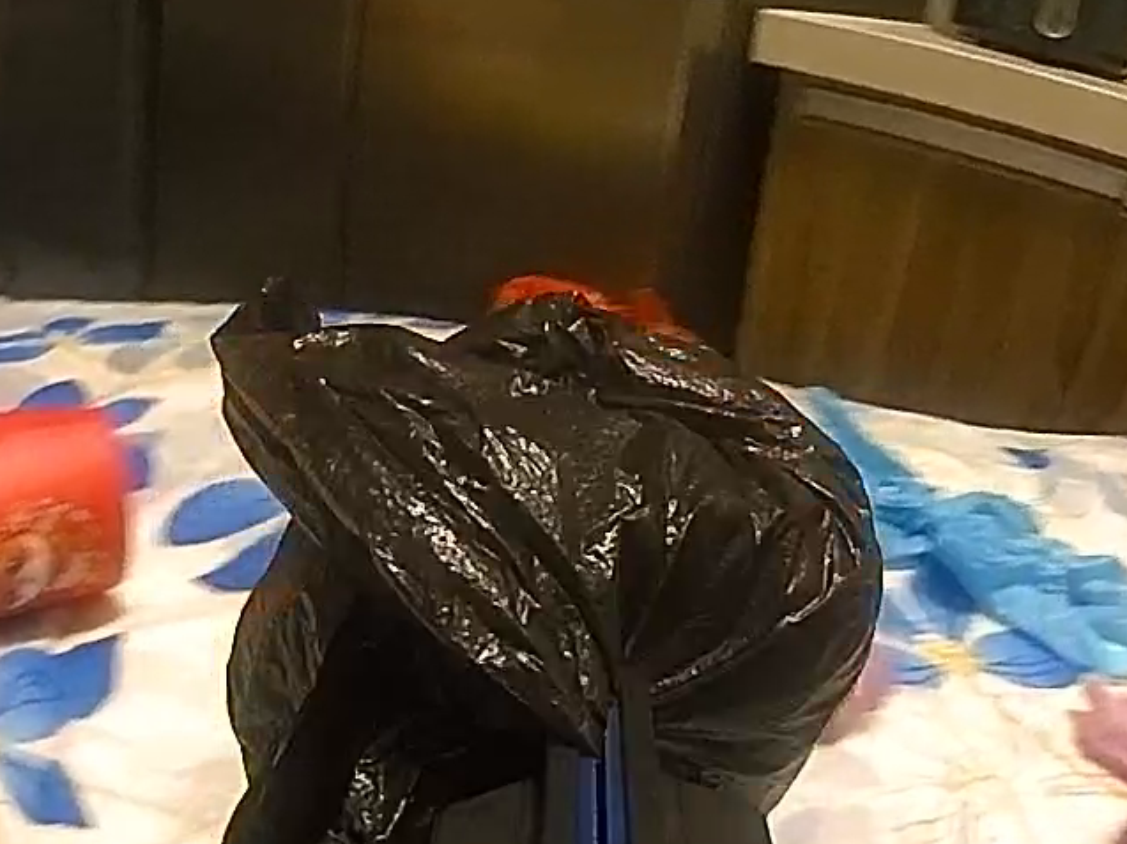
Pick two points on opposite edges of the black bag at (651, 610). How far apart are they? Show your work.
Real span: about 8.0 cm
Edge pixels: (240, 620), (877, 605)
Apparent span = sqrt((877 - 240)^2 + (620 - 605)^2) = 637 px
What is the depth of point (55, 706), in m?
0.244
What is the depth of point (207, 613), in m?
0.295
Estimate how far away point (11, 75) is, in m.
1.097
